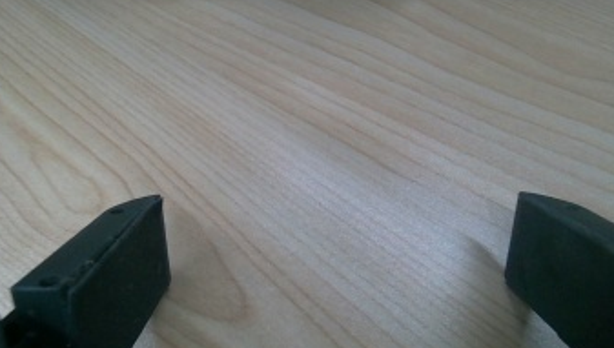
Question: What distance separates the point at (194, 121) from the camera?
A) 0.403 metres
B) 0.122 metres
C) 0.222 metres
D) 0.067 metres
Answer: B) 0.122 metres

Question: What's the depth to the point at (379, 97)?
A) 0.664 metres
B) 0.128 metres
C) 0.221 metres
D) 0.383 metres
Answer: B) 0.128 metres

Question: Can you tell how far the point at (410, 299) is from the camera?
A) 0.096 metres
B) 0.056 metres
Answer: A) 0.096 metres

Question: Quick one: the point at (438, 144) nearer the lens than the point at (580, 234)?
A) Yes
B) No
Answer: B) No

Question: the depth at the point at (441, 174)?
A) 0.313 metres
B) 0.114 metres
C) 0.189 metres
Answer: B) 0.114 metres

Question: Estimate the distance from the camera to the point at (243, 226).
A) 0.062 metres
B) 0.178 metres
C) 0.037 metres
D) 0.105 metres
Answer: D) 0.105 metres

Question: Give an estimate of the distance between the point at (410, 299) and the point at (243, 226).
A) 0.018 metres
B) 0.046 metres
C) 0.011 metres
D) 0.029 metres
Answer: B) 0.046 metres

